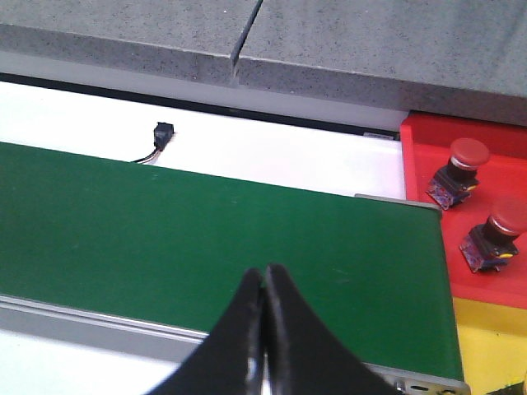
Aligning the fingers with the yellow tray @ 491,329, as seen in the wrist camera, takes a vertical move of 6.7 inches down.
Measured sideways from the fingers, the position of the yellow tray is 7.7 inches right.
Taken left-right from the claw, the red button @ 469,151 is located 7.9 inches right.
In the gripper's forward direction, the gap from the tips to the green conveyor belt measures 7.6 inches.
